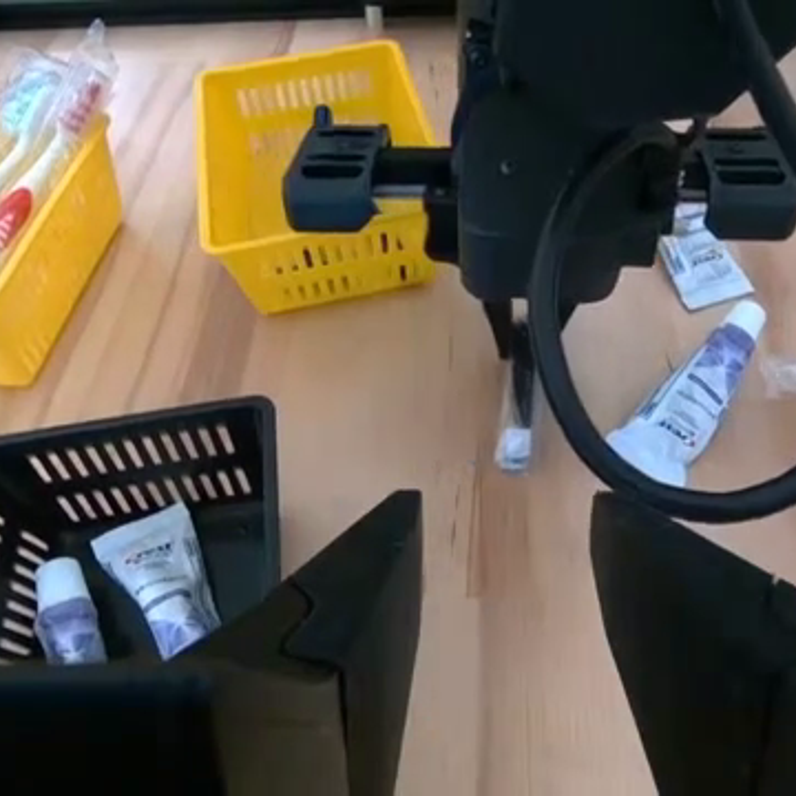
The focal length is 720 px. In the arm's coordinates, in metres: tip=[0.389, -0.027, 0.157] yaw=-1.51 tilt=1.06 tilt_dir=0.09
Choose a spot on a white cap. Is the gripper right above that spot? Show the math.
White cap: at (58, 573)
Where the gripper would land: (499, 784)
Offset right in the image ≈ -0.156 m
Offset up in the image ≈ 0.062 m
Image right, in the arm's axes = (cos(yaw), sin(yaw)) = (cos(-1.51), sin(-1.51)) = (0.061, -0.998)
Image up, in the arm's axes = (-sin(yaw), cos(yaw)) = (0.998, 0.061)
Move = offset right * image right + offset up * image up = -0.156 * (0.061, -0.998) + 0.062 * (0.998, 0.061) = (0.052, 0.159) m
Goal = tip + move = (0.389, -0.027) + (0.052, 0.159) = (0.441, 0.132) m
Length of the move = sqrt(0.052^2 + 0.159^2) = 0.167 m
Lined up (within 0.02 m)? 0.167 >= 0.02, so no
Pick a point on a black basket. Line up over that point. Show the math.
Black basket: at (49, 485)
Where the gripper would land: (499, 784)
Offset right in the image ≈ -0.166 m
Offset up in the image ≈ 0.093 m
Image right, in the arm's axes = (cos(yaw), sin(yaw)) = (cos(-1.51), sin(-1.51)) = (0.061, -0.998)
Image up, in the arm's axes = (-sin(yaw), cos(yaw)) = (0.998, 0.061)
Move = offset right * image right + offset up * image up = -0.166 * (0.061, -0.998) + 0.093 * (0.998, 0.061) = (0.083, 0.171) m
Goal = tip + move = (0.389, -0.027) + (0.083, 0.171) = (0.472, 0.144) m
Length of the move = sqrt(0.083^2 + 0.171^2) = 0.190 m
Already lined up (within 0.02 m)? 0.190 >= 0.02, so no
